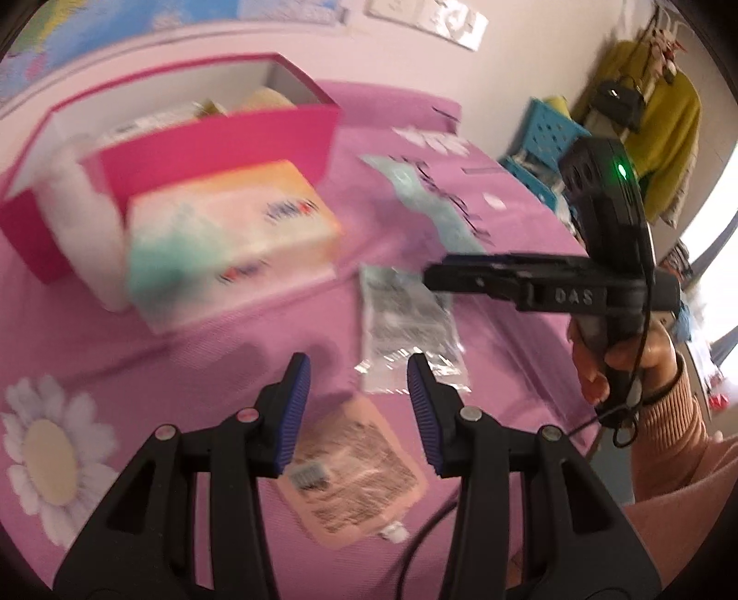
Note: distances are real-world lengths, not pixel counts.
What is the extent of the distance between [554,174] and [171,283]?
0.89 metres

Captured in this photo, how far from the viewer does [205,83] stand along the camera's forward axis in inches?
8.64

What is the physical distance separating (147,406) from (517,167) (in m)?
0.94

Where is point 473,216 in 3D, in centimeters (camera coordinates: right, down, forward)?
(13.0, -8.3, 29.5)

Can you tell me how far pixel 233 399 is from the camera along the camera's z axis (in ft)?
0.46

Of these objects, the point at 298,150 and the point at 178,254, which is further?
the point at 298,150

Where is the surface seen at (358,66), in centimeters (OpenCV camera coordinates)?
(0.1, -34.0, 33.5)

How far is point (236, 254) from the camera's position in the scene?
0.435 feet

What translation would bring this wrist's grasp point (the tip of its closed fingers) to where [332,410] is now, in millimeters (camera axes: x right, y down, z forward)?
(-14, 33, 20)

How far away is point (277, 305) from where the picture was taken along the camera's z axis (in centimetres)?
17.8

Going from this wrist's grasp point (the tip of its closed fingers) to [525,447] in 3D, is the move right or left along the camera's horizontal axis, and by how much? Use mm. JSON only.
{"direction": "right", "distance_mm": 48}

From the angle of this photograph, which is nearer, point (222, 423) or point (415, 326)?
point (222, 423)

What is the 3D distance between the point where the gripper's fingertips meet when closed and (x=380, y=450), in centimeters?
5.4

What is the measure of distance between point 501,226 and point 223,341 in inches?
12.39

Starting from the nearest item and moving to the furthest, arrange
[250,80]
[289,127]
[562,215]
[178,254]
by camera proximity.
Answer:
[178,254] < [289,127] < [250,80] < [562,215]

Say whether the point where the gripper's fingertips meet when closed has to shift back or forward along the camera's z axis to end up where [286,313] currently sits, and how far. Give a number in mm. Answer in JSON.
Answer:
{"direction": "forward", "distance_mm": 47}

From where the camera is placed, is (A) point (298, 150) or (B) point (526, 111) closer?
(A) point (298, 150)

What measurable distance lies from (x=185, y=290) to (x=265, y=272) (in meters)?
0.05

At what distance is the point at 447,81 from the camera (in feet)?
1.37

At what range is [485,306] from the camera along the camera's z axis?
224mm

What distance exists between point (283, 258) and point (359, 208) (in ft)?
0.41

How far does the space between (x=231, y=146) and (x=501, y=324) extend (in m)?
0.25

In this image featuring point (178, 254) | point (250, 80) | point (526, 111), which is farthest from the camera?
point (526, 111)

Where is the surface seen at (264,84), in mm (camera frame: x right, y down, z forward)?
(-112, -247, 263)

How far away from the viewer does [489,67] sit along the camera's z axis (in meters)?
0.42

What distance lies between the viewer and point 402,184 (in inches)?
11.37

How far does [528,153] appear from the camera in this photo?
66.8 cm
